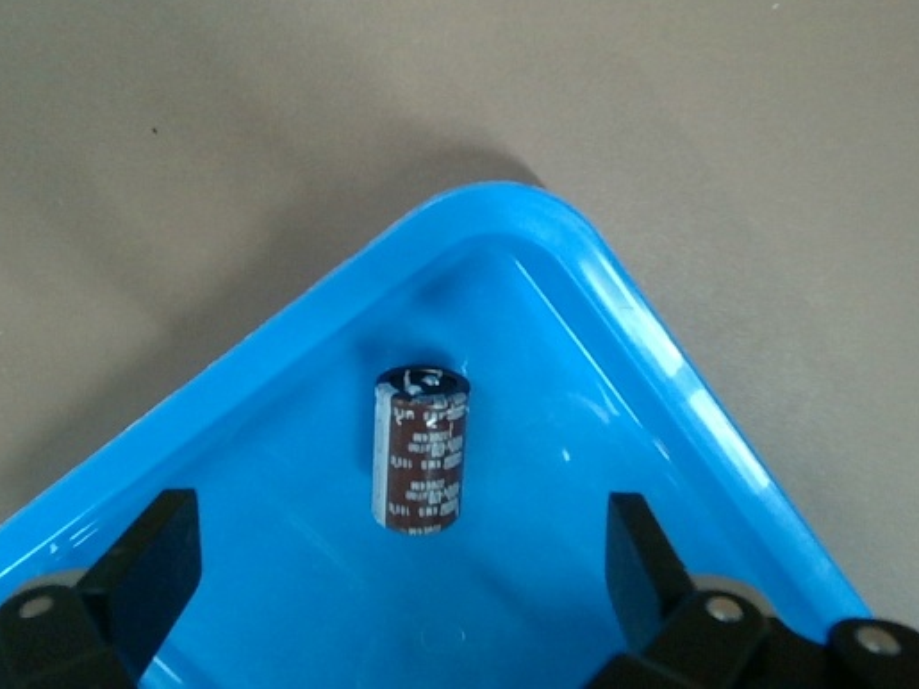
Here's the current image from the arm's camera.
Along its longest axis, how long is the capacitor located at (420, 450)?
=> Around 5.2 centimeters long.
I'm curious how wide the capacitor located at (420, 450) is.
=> Something like 2.8 centimeters.
Quick one: depth of the capacitor located at (420, 450)?
=> Around 20.8 centimeters.
